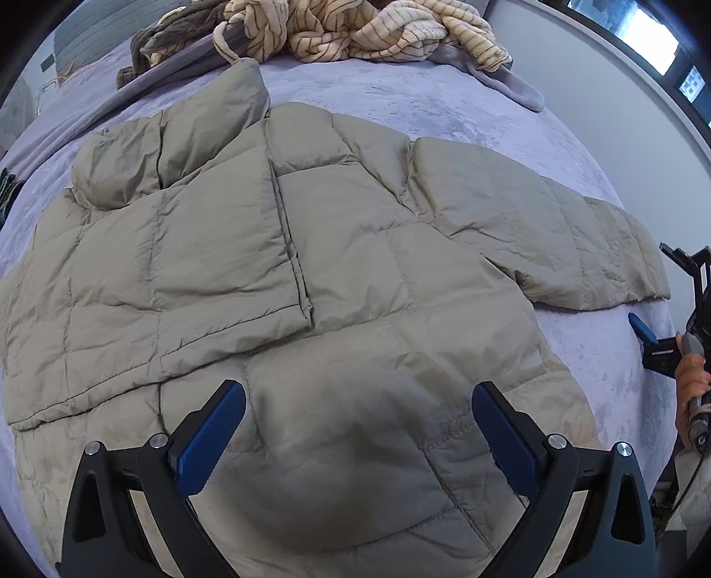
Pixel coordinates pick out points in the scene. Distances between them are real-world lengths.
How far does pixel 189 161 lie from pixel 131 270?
0.106m

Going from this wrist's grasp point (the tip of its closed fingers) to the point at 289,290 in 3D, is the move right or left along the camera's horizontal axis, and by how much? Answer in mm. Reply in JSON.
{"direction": "left", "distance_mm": 39}

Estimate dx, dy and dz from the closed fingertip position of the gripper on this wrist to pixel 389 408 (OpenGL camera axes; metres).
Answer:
(0.016, -0.018, -0.001)

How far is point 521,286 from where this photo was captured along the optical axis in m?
0.174

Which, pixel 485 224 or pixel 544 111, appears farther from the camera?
pixel 544 111

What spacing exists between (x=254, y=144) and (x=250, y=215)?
8.4 cm

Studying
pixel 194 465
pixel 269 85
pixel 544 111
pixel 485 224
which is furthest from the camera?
pixel 544 111

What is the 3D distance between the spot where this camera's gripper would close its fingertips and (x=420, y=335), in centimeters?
4.2

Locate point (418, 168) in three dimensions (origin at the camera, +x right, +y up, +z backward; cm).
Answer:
(4.7, 10.6, -19.3)

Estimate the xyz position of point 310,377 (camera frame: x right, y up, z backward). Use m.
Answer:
(-0.024, -0.038, -0.136)

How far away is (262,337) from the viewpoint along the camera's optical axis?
142 millimetres

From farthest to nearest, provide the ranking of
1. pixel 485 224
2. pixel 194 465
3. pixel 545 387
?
pixel 485 224 > pixel 545 387 > pixel 194 465

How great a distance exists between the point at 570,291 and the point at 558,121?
17.32 inches

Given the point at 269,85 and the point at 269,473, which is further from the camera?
the point at 269,85

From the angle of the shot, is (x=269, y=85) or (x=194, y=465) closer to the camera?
(x=194, y=465)

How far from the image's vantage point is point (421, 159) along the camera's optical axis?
0.194m

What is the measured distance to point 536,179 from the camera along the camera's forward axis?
234 millimetres

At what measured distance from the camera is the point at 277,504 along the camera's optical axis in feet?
0.351

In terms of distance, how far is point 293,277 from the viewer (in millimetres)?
158

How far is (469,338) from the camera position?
0.149 meters

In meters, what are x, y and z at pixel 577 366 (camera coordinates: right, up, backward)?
(0.203, -0.057, -0.188)

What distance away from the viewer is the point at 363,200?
0.180 metres

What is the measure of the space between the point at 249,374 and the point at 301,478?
0.062 meters

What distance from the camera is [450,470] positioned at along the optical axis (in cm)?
12.6

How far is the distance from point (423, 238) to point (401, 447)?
0.419 ft

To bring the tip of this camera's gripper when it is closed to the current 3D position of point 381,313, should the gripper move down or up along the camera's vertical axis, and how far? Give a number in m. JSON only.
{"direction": "up", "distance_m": 0.030}

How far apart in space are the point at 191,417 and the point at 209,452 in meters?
0.013
